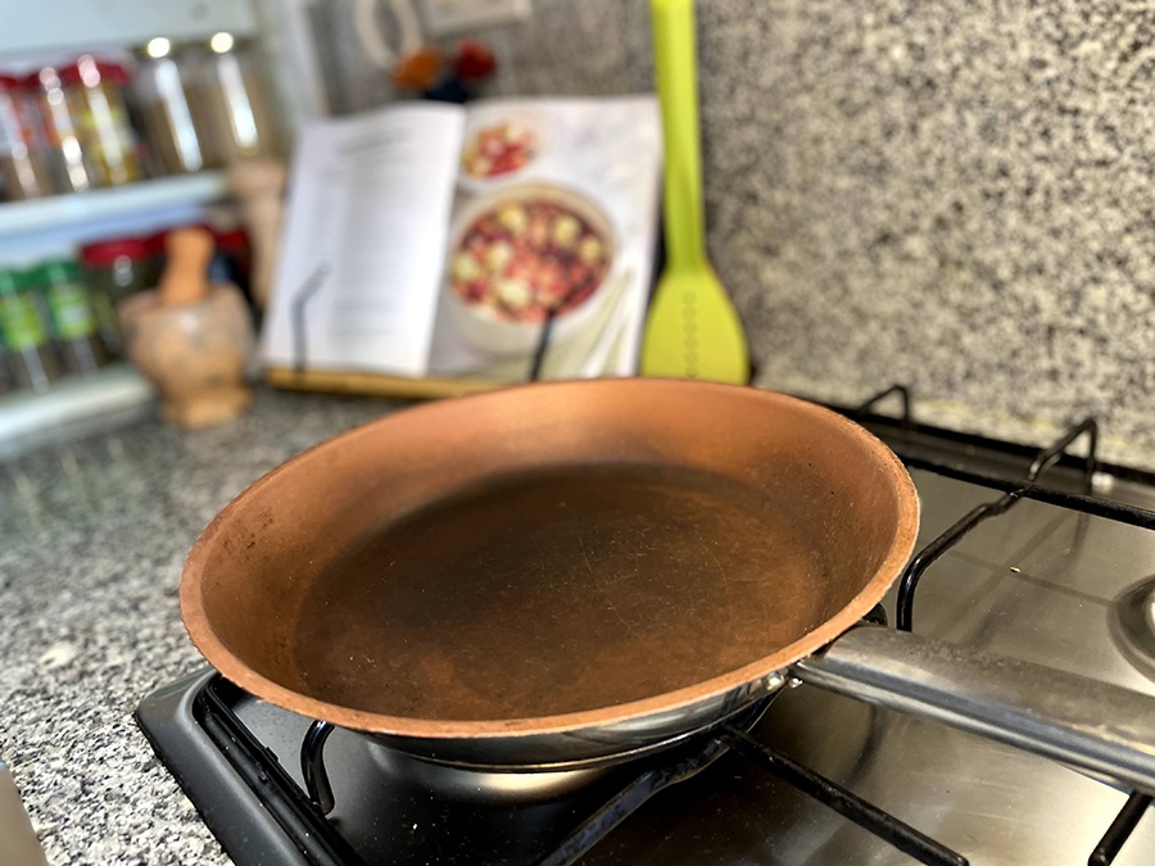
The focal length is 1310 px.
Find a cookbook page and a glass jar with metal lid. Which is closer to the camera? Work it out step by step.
Cookbook page: pixel (551, 239), depth ≈ 105.1 cm
Glass jar with metal lid: pixel (167, 109), depth ≈ 128.5 cm
Compare the depths: 105.1 < 128.5
Answer: cookbook page
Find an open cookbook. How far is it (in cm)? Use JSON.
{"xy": [469, 243], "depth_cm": 109.0}
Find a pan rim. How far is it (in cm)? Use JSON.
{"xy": [585, 716], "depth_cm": 57.9}
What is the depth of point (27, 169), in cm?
119.4
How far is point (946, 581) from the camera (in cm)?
76.5
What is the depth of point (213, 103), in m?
1.31
